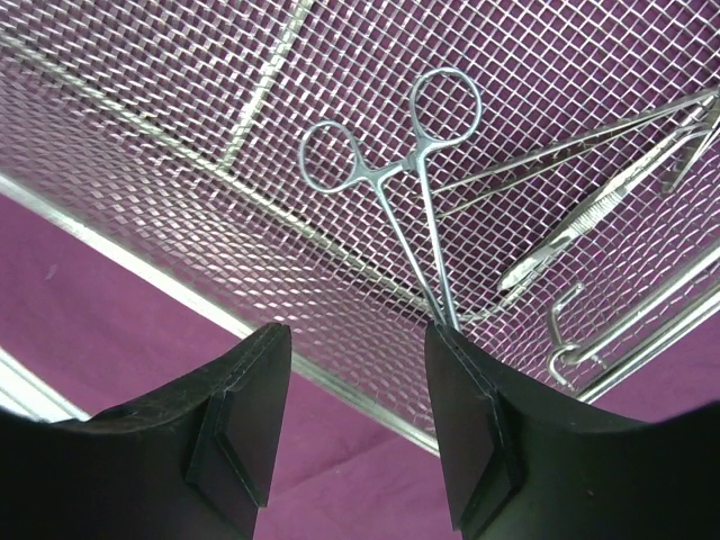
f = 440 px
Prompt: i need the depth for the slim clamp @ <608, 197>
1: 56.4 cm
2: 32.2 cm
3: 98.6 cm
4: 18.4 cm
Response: 4

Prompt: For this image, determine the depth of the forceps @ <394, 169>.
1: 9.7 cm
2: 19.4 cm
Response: 2

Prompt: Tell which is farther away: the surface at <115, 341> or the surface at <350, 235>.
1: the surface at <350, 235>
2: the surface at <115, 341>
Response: 2

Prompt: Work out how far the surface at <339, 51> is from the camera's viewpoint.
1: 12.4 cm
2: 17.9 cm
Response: 2

